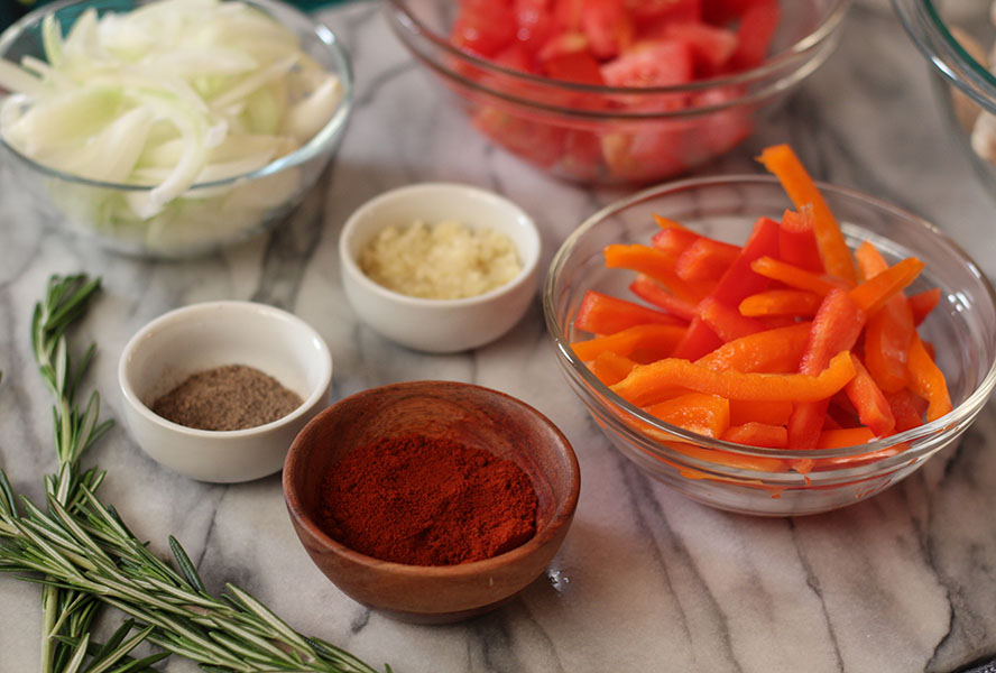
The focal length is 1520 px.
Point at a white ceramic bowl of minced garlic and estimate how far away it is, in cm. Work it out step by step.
Location: (440, 266)
Edge pixels: (341, 261), (536, 268)
Apparent size = √((536 - 341)² + (268 - 261)²) = 195 px
Real size ≈ 7.3 cm
Depth = focal length · real size / apparent size = 1520 · 7.3 / 195 = 56.9 cm
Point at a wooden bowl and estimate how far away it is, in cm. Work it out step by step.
Location: (432, 422)
Edge pixels: (284, 494), (578, 491)
Apparent size = √((578 - 284)² + (494 - 491)²) = 294 px
Real size ≈ 9.2 cm
Depth = focal length · real size / apparent size = 1520 · 9.2 / 294 = 47.6 cm
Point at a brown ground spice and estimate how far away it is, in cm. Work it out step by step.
Location: (227, 399)
Edge pixels: (153, 404), (300, 396)
Apparent size = √((300 - 153)² + (404 - 396)²) = 147 px
Real size ≈ 5.0 cm
Depth = focal length · real size / apparent size = 1520 · 5.0 / 147 = 51.7 cm
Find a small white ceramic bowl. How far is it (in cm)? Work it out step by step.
Location: (210, 351)
Edge pixels: (125, 412), (329, 356)
Apparent size = √((329 - 125)² + (412 - 356)²) = 212 px
Real size ≈ 7.2 cm
Depth = focal length · real size / apparent size = 1520 · 7.2 / 212 = 51.6 cm
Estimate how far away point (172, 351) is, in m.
0.526
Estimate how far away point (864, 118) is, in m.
0.696
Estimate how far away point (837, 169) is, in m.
0.666
